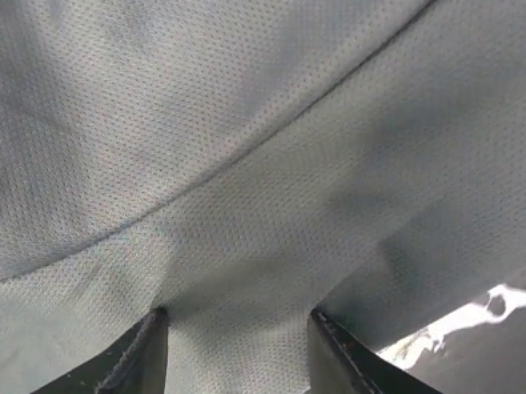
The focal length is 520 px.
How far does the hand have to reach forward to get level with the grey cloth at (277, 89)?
Roughly 2.2 cm ahead of the tips.
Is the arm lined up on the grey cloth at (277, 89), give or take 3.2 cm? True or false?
False
